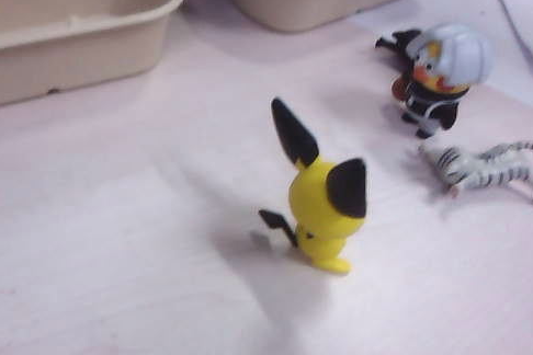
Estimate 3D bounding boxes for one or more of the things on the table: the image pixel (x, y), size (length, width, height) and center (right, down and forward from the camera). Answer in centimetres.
- yellow pichu figurine: [328, 199]; [5.8, 3.0, 6.4]; [1.0, 1.0, 20.8] cm

